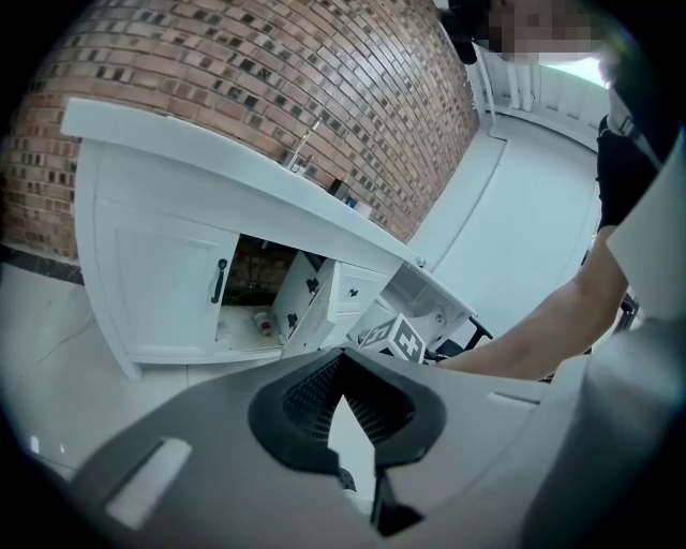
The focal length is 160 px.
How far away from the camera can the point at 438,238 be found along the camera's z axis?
4.677 ft

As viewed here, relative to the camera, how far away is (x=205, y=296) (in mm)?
304

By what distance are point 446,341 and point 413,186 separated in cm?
122.3

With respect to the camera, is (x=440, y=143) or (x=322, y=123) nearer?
(x=322, y=123)

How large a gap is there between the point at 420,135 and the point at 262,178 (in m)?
1.249

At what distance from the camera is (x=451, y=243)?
1340 mm

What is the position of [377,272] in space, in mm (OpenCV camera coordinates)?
(133, 1, 637)

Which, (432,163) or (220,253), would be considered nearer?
(220,253)

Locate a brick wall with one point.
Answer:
(268, 85)

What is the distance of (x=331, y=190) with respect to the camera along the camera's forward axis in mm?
751

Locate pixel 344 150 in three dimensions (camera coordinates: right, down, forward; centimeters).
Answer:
(0.0, -62.8, 71.7)

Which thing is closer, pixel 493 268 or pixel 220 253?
pixel 220 253

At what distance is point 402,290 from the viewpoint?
1453 mm

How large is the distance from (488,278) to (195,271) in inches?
68.72

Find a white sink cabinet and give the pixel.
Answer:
[162, 280]

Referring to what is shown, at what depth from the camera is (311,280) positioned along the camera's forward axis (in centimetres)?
54.5

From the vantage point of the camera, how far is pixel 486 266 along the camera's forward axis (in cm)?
113.1

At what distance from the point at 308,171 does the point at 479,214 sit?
1.502 metres

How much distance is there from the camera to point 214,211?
9.02 inches
